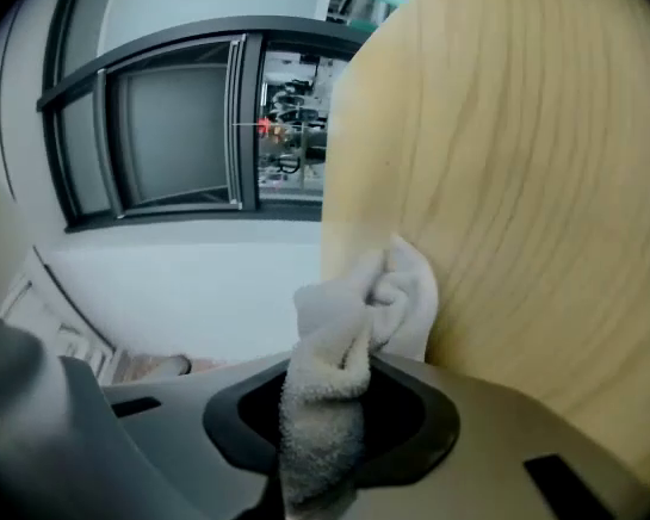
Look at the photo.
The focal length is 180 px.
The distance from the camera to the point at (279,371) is 8 centimeters.
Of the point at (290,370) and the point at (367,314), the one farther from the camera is the point at (367,314).
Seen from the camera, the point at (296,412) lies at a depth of 7 centimeters.
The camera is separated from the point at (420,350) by 10 centimeters.
